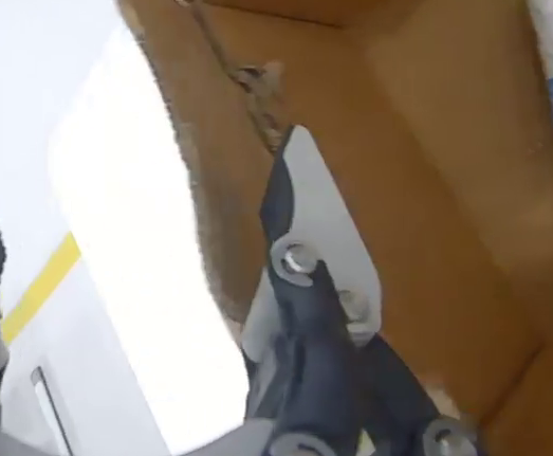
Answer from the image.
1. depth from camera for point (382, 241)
Approximately 27.6 centimeters
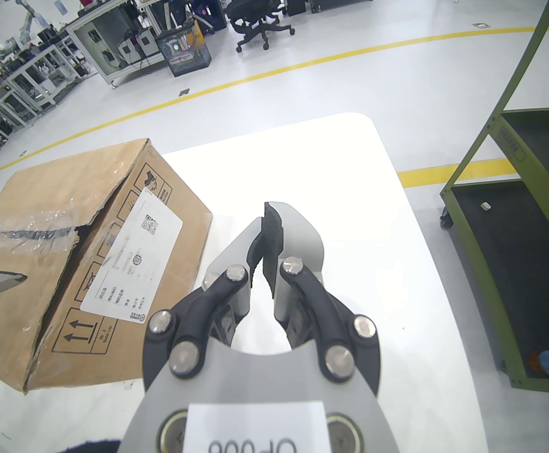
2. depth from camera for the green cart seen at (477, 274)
Approximately 60.2 centimeters
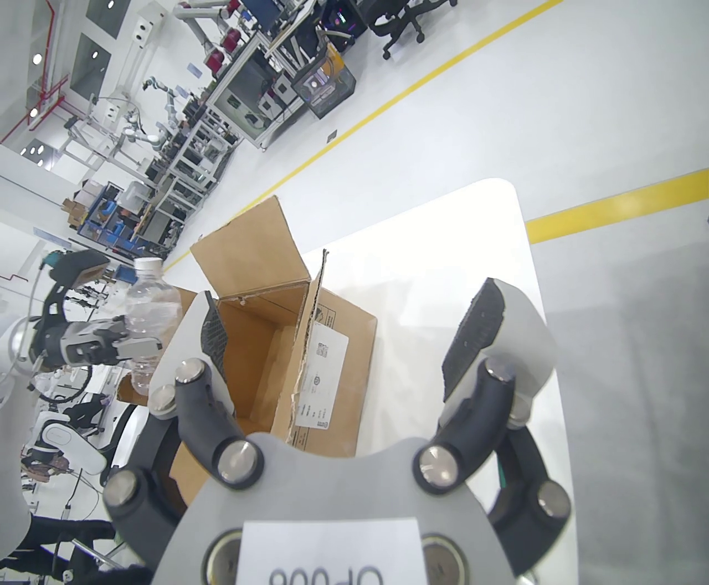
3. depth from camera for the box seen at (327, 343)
Approximately 36.6 centimeters
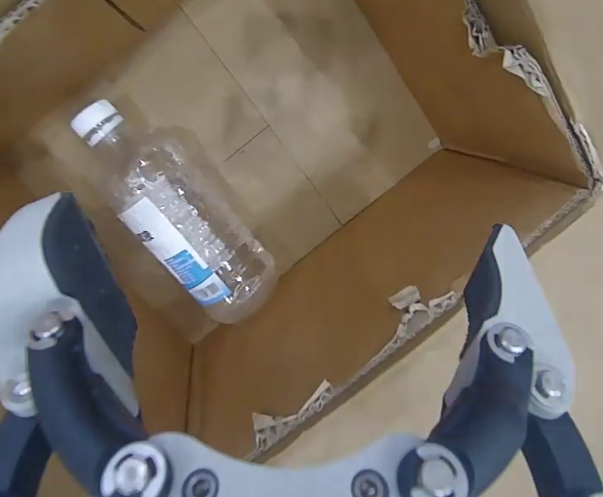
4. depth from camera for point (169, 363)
Approximately 31.2 centimeters
